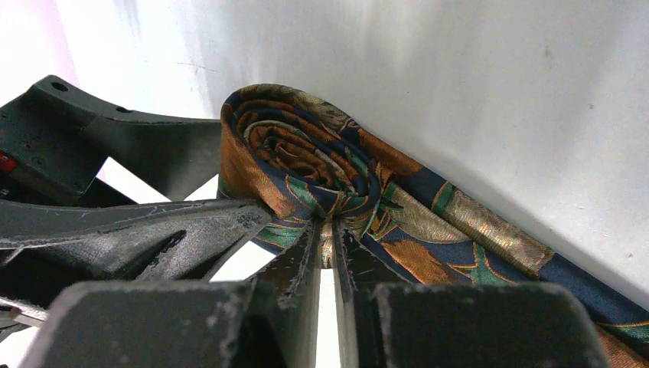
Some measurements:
A string stretched from the surface at (210,21) to the surface at (384,123) would measure fourteen centimetres.
Comparing how far the surface at (447,201) and the surface at (623,261) are from the camera, the farther is the surface at (447,201).
By my estimate, the surface at (210,21) is twenty-one centimetres from the camera.
Going straight from the surface at (247,95) to the surface at (447,201) covers eleven centimetres.
Checking the surface at (445,83) against the surface at (247,95), the one with less depth is the surface at (445,83).
